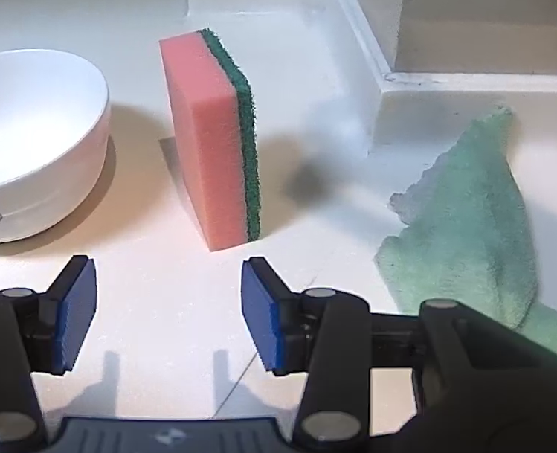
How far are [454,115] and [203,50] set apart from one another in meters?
0.185

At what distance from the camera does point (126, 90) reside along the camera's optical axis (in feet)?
1.415

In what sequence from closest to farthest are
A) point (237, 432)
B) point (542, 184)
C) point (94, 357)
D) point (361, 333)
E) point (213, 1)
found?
point (237, 432) < point (361, 333) < point (94, 357) < point (542, 184) < point (213, 1)

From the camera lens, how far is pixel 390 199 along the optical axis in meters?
0.348

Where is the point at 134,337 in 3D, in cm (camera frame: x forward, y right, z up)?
(27.5, -7.2, -5.9)

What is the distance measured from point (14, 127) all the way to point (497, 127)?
1.086 feet

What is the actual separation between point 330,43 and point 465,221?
26.1 cm

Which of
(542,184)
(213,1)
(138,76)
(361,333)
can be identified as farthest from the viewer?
(213,1)

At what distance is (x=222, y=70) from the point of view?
257 mm

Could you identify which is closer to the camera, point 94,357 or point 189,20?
point 94,357

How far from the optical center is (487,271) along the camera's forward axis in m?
0.265

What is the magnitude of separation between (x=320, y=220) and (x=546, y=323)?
0.491 feet

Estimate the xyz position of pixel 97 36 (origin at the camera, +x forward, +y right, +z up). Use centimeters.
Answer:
(49.0, -17.3, 18.2)

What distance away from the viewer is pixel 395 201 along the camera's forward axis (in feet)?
1.138

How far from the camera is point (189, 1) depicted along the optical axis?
51.2cm

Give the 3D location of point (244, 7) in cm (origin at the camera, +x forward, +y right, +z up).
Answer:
(52.1, -3.0, 21.8)

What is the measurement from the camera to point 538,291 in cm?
30.3

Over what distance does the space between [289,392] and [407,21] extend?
228 millimetres

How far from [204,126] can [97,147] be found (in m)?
0.082

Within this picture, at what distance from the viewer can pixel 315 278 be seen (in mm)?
308

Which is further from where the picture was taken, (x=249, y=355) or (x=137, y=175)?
(x=137, y=175)

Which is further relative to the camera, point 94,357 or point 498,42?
point 498,42

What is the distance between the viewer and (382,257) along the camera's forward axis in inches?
12.21
